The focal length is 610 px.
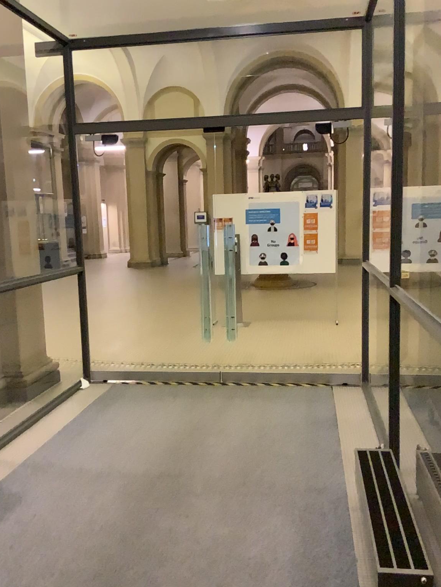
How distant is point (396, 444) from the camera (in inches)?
114

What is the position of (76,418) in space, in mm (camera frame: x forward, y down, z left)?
(4790, 986, 1128)

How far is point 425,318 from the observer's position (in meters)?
2.35

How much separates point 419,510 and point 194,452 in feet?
5.27

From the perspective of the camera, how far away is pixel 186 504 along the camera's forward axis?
11.0 ft

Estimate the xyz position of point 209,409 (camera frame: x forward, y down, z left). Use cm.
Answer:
(493, 94, 9)

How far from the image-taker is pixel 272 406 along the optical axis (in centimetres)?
496

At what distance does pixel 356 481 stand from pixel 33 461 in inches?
84.4

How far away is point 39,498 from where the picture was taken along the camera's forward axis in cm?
347

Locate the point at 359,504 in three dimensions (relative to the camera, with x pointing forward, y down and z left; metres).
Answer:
(2.79, 0.97, -0.63)

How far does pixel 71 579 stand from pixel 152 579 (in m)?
0.36

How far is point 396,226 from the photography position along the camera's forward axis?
11.8ft

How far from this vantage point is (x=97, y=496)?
3.49m

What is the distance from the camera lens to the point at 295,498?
134 inches

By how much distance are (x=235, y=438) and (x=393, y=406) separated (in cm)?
167

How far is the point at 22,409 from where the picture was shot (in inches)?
192
